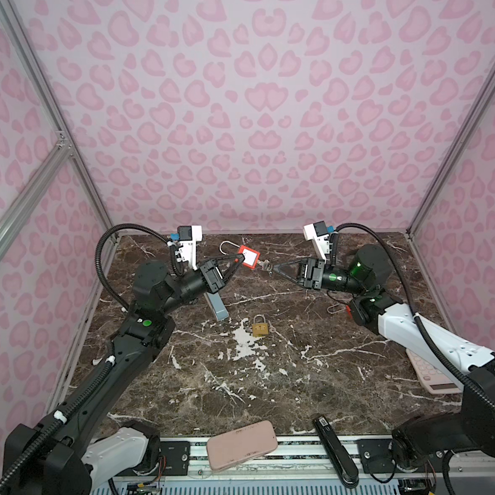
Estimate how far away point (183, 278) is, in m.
0.620
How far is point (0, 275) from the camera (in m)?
0.731
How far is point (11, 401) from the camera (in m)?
0.754
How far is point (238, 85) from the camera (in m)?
0.865
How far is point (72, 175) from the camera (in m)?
1.006
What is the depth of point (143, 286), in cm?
53.0
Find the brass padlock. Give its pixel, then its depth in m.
(259, 329), 0.952 m
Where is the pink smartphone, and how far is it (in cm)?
(234, 447), 74.9 cm
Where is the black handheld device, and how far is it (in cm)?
(343, 462), 70.2 cm
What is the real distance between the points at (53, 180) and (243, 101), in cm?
61.5
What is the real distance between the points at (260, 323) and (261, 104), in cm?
64.6
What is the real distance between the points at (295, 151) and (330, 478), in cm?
90.1
